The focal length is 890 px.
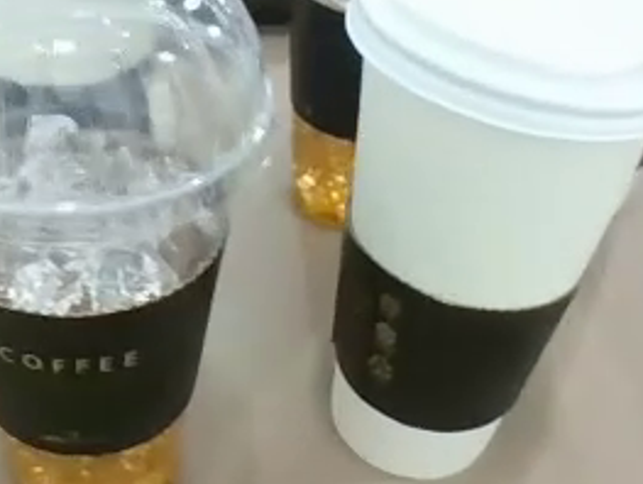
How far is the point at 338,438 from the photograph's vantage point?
0.310 meters

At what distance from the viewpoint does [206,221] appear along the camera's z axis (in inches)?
7.60

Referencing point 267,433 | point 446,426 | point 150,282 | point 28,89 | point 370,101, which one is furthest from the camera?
point 267,433

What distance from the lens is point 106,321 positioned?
193 mm

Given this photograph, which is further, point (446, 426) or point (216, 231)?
point (446, 426)

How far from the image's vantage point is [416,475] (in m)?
0.300

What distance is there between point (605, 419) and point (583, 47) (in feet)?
0.604

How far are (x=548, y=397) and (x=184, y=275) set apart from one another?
0.189 m

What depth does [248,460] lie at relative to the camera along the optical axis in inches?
11.70

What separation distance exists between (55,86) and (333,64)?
19.1 cm

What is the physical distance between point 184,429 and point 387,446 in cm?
7.1

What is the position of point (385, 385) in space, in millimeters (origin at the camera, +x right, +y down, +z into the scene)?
(20, 44, 272)

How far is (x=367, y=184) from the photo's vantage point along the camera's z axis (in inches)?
9.52

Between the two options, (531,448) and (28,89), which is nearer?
(28,89)

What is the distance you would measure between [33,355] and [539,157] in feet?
0.413

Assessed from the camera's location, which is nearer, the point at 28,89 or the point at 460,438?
the point at 28,89

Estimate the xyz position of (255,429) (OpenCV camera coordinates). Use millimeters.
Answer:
(-23, 66, 307)

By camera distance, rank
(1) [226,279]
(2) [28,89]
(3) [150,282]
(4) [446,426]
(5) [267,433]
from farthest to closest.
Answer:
(1) [226,279] > (5) [267,433] > (4) [446,426] > (3) [150,282] > (2) [28,89]

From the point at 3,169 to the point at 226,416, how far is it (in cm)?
16.8

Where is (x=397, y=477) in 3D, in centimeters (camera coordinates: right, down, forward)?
(2.7, 8.1, 30.0)

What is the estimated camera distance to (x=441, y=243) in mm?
229

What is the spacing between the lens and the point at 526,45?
0.194 meters

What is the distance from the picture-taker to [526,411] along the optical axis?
13.00 inches
